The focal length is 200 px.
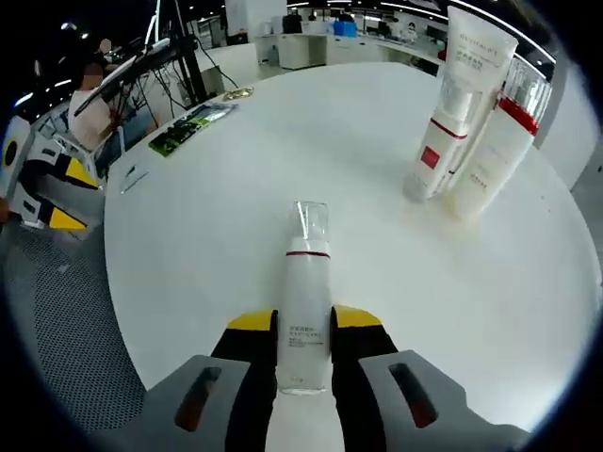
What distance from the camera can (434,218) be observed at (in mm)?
160

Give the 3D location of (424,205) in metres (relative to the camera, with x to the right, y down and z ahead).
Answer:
(0.119, -0.016, 0.169)

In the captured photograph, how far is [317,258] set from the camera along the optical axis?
11.5 cm

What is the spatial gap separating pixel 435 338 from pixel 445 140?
14.5 cm

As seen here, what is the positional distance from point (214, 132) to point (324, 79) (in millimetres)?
298

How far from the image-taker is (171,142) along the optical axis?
25.4cm

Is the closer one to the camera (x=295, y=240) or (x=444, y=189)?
(x=295, y=240)

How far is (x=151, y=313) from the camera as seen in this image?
0.120 metres

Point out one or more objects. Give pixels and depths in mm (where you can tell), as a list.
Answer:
- small white pump bottle (435, 152): 121 mm
- red-collared white bottle (497, 145)
- white tube (467, 71)
- round white table (236, 217): 170 mm

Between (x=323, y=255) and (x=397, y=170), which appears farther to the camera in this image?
(x=397, y=170)

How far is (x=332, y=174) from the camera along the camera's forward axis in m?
0.194

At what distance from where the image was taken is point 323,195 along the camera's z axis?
0.587ft

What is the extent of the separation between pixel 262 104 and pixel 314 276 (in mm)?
317

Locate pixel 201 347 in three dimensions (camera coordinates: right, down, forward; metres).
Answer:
(-0.074, 0.091, 0.110)

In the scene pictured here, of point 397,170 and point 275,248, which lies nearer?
point 275,248

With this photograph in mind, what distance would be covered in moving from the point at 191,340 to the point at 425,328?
17.2 centimetres

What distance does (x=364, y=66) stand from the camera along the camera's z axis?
0.494 m

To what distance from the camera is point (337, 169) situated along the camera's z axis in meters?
0.198
